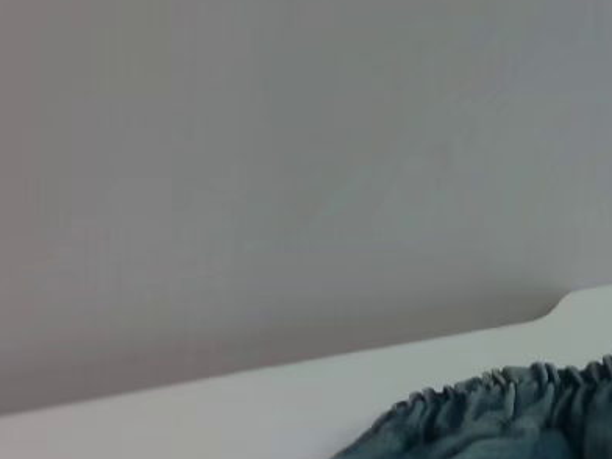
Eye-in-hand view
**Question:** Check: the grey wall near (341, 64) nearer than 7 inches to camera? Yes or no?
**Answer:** No.

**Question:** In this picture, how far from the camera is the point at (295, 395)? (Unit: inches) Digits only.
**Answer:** 14.7

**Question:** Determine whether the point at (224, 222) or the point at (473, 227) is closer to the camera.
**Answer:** point at (224, 222)

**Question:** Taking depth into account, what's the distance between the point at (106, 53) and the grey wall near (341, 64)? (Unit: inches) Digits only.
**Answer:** 3.8

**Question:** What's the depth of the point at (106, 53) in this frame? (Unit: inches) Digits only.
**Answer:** 13.4

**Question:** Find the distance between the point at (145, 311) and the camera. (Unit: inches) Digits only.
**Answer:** 15.2

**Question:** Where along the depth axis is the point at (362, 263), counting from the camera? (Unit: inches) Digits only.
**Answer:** 17.0

